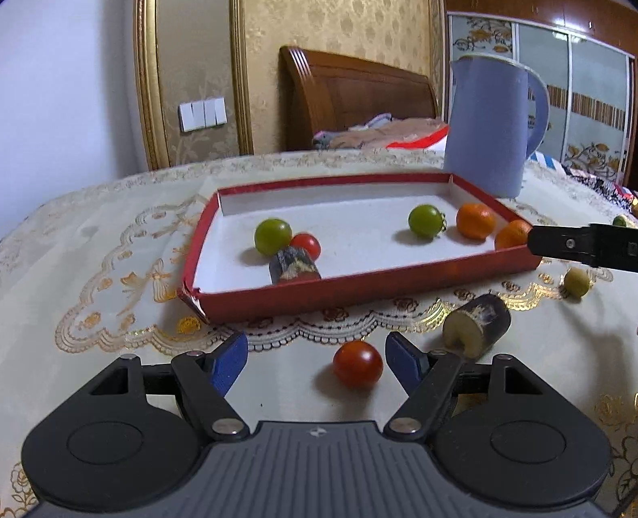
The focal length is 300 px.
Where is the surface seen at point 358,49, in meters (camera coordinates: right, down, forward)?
(0.237, -1.239, 1.460)

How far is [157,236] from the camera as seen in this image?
32.3cm

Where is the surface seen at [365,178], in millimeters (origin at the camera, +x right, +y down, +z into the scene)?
(59, -102, 371)

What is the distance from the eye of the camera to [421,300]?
220mm

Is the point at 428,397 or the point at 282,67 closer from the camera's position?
the point at 428,397

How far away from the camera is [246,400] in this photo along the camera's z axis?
152 mm

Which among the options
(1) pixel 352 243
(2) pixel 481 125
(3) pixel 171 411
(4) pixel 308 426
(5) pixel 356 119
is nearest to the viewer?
(4) pixel 308 426

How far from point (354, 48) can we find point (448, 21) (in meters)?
2.377

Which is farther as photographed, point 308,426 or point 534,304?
point 534,304

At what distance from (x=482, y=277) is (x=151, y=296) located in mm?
280

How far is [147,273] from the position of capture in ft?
0.838

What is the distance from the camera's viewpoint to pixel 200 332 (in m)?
0.196

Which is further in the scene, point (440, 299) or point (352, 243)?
point (352, 243)

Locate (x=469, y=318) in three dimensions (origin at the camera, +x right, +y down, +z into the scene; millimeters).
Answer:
(90, 35, 161)

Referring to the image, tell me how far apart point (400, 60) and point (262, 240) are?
2.303m

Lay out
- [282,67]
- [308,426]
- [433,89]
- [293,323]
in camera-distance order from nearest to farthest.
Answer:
[308,426] → [293,323] → [282,67] → [433,89]

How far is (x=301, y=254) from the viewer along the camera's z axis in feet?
0.701

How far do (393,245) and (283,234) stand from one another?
10.9cm

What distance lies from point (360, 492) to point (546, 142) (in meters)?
3.826

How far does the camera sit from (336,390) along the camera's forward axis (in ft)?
0.520

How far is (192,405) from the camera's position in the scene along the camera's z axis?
0.214ft

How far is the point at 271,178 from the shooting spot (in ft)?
1.575

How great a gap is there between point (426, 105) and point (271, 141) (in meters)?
1.655
